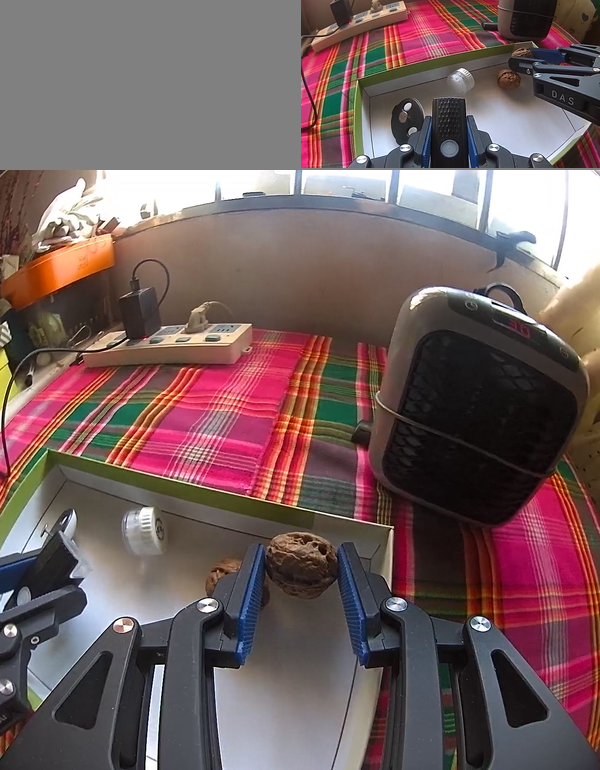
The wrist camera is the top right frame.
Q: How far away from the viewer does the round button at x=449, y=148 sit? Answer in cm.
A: 9.4 centimeters.
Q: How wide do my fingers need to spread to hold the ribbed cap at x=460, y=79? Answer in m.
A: 0.025 meters.
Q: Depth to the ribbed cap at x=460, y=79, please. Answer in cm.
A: 14.9 centimeters.
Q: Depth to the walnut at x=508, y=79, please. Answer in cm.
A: 15.6 centimeters.
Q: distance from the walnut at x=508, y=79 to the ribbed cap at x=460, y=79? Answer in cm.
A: 5.7 centimeters.
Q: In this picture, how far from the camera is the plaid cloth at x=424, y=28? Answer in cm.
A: 26.4 centimeters.
